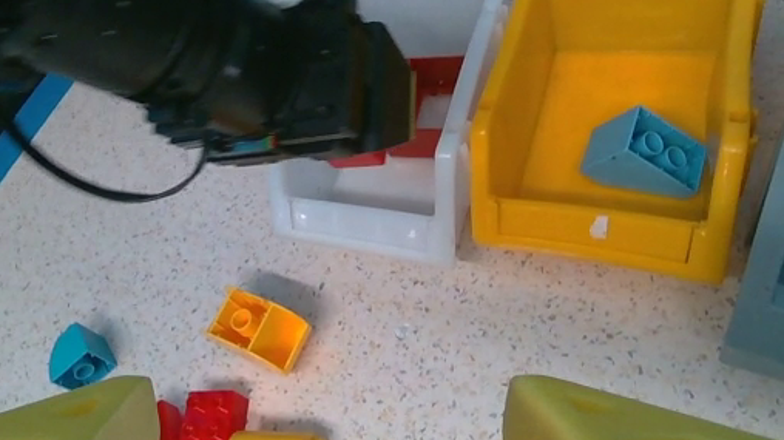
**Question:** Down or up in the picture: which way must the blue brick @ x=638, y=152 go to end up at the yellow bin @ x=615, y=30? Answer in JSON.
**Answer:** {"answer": "up"}

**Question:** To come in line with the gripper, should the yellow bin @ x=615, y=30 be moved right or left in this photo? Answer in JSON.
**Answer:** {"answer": "left"}

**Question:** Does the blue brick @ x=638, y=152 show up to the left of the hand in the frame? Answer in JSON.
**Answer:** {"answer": false}

